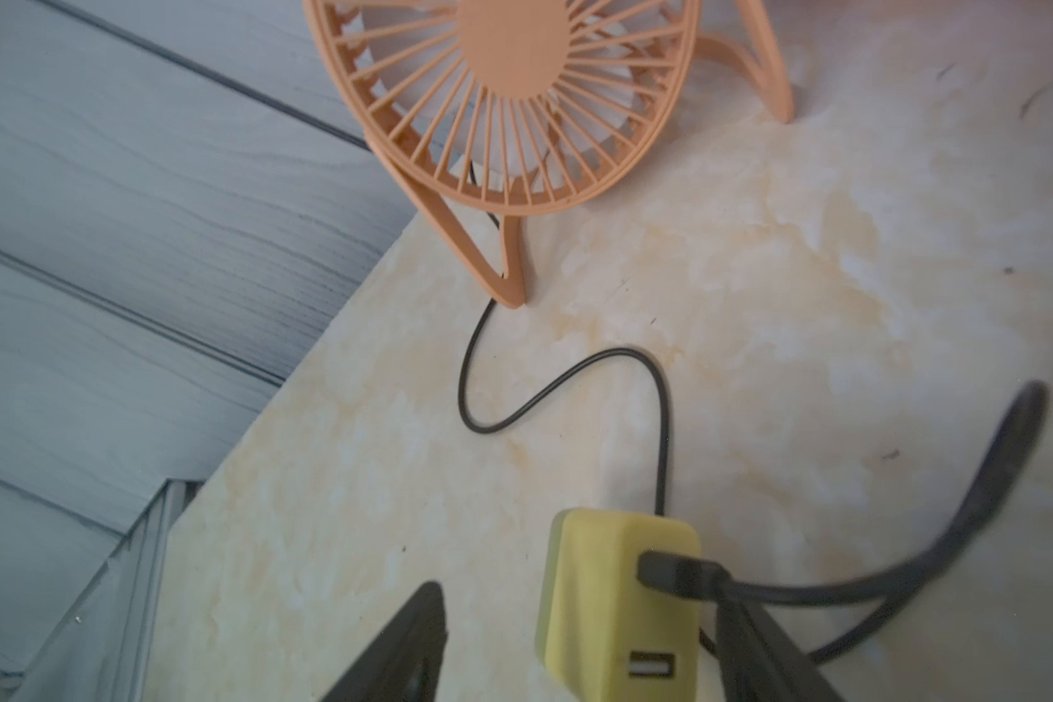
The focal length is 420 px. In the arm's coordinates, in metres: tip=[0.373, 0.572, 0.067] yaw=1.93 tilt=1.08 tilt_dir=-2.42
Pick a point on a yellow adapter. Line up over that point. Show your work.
Yellow adapter: pixel (617, 600)
Spot straight below the gripper: (667, 581)
Gap right in the image: about 0.012 m, after correcting for the viewing angle (in raw pixels, the point is left of the landing spot)
Gap up in the image: about -0.003 m
Image right, in the arm's axes = (cos(yaw), sin(yaw)) = (cos(1.93), sin(1.93)) = (-0.352, 0.936)
Image up, in the arm's axes = (-sin(yaw), cos(yaw)) = (-0.936, -0.352)
Move = gap right * image right + gap up * image up = 0.012 * (-0.352, 0.936) + (-0.003) * (-0.936, -0.352) = (-0.001, 0.012) m
New position = tip + move = (0.373, 0.572) + (-0.001, 0.012) = (0.372, 0.584) m
Distance to move = sqrt((-0.001)^2 + 0.012^2) = 0.012 m
Lined up before the move (within 0.02 m)? 0.012 < 0.02, so yes
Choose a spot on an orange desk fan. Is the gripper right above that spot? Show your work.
Orange desk fan: pixel (502, 70)
Spot straight below the gripper: (667, 581)
Gap right in the image: about -0.009 m
Gap up in the image: about 0.136 m
Image right, in the arm's axes = (cos(yaw), sin(yaw)) = (cos(1.93), sin(1.93)) = (-0.352, 0.936)
Image up, in the arm's axes = (-sin(yaw), cos(yaw)) = (-0.936, -0.352)
Move = gap right * image right + gap up * image up = -0.009 * (-0.352, 0.936) + 0.136 * (-0.936, -0.352) = (-0.124, -0.056) m
New position = tip + move = (0.373, 0.572) + (-0.124, -0.056) = (0.249, 0.516) m
Distance to move = sqrt((-0.124)^2 + (-0.056)^2) = 0.136 m
Lined up (within 0.02 m)? 0.136 >= 0.02, so no
